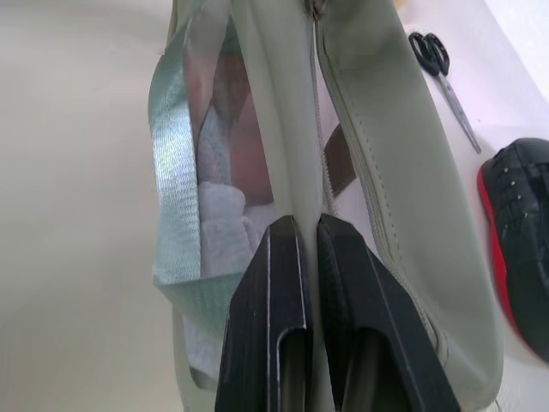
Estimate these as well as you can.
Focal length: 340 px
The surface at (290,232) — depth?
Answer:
3.2 inches.
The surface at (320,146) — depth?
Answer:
3.7 inches.
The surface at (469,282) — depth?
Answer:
4.0 inches.
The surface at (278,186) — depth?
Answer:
3.7 inches.
